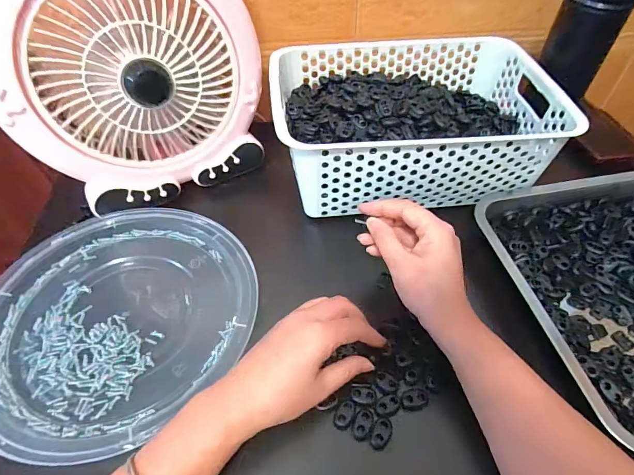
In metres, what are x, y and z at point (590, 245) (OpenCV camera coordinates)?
(0.298, 0.009, 0.391)

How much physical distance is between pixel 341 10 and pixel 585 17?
29.7 cm

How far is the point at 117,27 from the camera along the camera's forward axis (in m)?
0.350

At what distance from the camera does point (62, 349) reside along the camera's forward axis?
13.17 inches

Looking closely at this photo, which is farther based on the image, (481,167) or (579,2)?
(579,2)

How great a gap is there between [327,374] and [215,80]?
331 mm

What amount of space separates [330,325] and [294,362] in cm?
3.7

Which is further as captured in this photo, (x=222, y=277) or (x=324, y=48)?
(x=324, y=48)

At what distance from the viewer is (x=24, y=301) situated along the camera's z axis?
36.5cm

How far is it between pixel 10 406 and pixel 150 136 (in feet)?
0.880

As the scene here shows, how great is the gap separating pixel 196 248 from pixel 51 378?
0.161m

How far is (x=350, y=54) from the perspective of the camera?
1.634 ft

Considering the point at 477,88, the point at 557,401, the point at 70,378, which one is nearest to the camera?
the point at 557,401

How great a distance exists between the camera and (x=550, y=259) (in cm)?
38.0

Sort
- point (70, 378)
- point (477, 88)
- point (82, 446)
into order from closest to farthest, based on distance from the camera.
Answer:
point (82, 446) < point (70, 378) < point (477, 88)

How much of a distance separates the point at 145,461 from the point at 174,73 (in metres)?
0.339

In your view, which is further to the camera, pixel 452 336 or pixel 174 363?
pixel 174 363

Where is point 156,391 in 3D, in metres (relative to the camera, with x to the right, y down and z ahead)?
(-0.128, 0.124, 0.312)

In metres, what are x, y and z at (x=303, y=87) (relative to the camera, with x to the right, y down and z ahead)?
(-0.016, -0.200, 0.503)

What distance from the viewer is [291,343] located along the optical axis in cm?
26.8

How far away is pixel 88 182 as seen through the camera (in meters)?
0.428

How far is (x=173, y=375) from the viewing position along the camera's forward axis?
1.050 ft

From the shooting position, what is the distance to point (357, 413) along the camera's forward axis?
0.973ft
